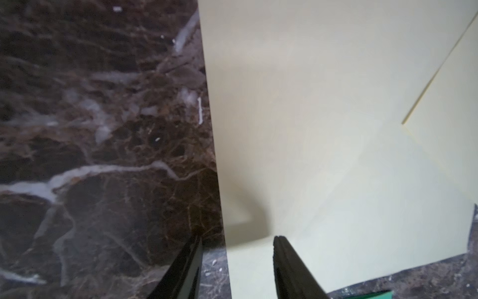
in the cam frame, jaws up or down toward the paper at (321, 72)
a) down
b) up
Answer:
b
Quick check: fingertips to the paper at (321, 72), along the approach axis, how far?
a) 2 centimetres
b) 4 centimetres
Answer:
b
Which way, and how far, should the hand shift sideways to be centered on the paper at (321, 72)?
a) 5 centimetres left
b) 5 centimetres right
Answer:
b
